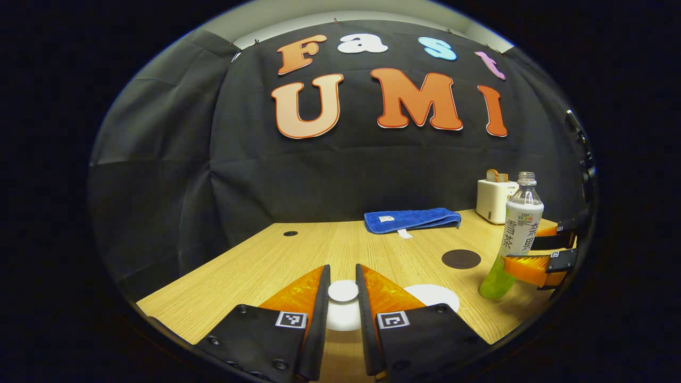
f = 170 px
Q: How much extra distance from the camera does the dark round coaster seen at (461, 258) have compared with the open white teacup seen at (344, 314)?
Options: 140 millimetres | 92 millimetres | 213 millimetres
A: 213 millimetres
Q: Which of these is closer to the viewer: the wooden table seen at (255, 266) or the folded blue towel seen at (412, 219)?
Options: the wooden table | the folded blue towel
A: the wooden table
Q: Which object, pixel (399, 108) or pixel (278, 160), has more distance to the camera?
Options: pixel (278, 160) | pixel (399, 108)
A: pixel (278, 160)
